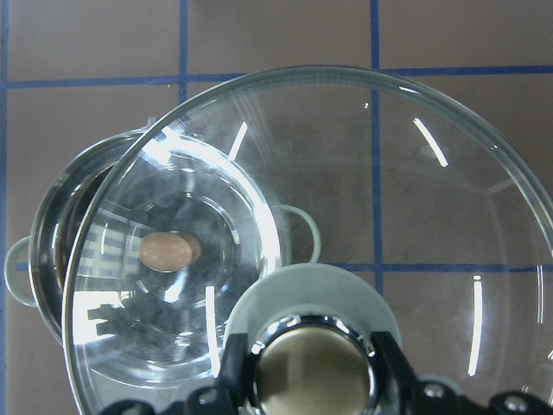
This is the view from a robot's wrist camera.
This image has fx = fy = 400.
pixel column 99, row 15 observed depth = 51.9 cm
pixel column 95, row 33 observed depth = 51.9 cm
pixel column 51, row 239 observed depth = 40.5 cm
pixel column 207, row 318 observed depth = 27.9 cm
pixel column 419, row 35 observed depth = 49.3 cm
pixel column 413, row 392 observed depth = 11.2 cm
